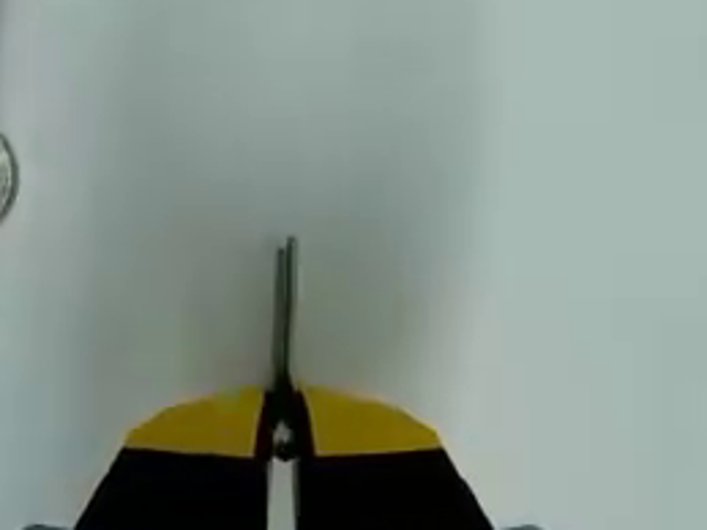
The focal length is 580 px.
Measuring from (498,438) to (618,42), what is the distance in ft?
0.344

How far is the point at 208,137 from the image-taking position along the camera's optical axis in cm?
12.2

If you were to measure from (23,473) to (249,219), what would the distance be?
3.45 inches

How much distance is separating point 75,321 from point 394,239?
0.246ft

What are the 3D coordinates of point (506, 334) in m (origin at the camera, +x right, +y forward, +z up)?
(0.037, 0.137, -0.018)

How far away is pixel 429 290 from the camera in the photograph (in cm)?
13.3

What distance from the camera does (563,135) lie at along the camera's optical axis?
5.30 inches

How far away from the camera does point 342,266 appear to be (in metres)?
0.129

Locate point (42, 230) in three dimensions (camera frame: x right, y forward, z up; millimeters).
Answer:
(-70, 119, 5)

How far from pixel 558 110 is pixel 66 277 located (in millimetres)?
123

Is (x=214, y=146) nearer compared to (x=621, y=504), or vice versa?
(x=214, y=146)

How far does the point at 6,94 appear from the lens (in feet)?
0.375

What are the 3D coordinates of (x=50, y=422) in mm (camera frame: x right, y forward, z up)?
(-70, 123, -41)

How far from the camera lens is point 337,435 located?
0.095 m

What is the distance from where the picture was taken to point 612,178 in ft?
0.452

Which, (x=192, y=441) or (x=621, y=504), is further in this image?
(x=621, y=504)

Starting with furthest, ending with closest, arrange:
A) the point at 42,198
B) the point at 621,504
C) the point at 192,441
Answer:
the point at 621,504 > the point at 42,198 > the point at 192,441

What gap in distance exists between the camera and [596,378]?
142 mm

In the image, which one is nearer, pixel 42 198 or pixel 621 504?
pixel 42 198

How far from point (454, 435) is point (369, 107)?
0.265ft

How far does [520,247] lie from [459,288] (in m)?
0.018

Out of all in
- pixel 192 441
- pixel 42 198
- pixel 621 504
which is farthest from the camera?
pixel 621 504

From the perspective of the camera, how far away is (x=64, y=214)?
4.69 inches
